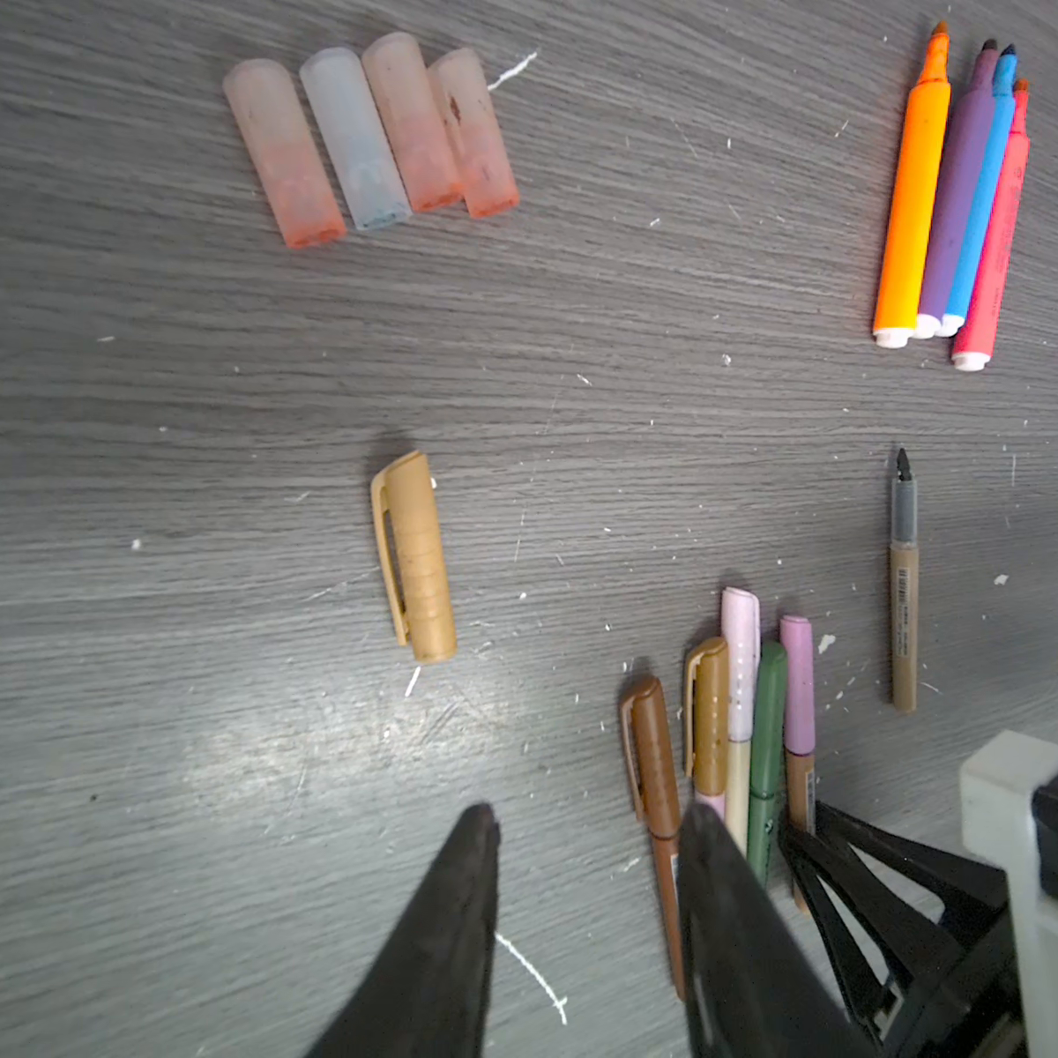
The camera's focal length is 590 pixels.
Can you tell how far the loose tan clipped plastic cap is from the camera? (Unit: millimeters) I'd say 169 mm.
Sanity check: how long is the loose tan clipped plastic cap really? (Unit: millimeters) It's 57 mm long.
